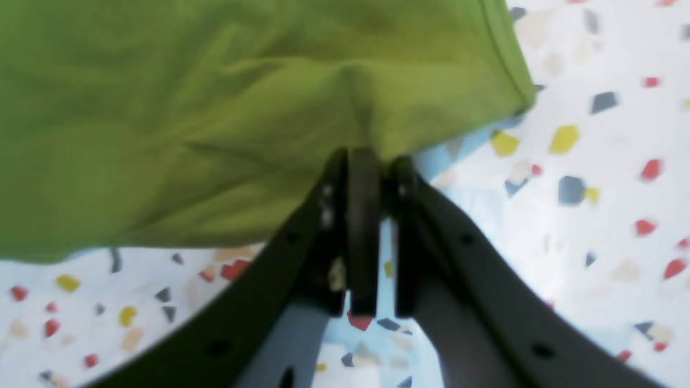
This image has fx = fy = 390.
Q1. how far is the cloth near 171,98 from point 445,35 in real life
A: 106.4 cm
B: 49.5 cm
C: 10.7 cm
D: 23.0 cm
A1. C

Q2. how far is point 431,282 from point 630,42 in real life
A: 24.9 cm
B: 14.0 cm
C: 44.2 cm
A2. B

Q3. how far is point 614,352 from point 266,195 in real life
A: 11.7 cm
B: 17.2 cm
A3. B

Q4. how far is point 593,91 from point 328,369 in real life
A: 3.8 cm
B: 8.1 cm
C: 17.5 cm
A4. C

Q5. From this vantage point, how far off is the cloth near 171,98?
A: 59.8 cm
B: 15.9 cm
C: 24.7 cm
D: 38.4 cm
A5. B

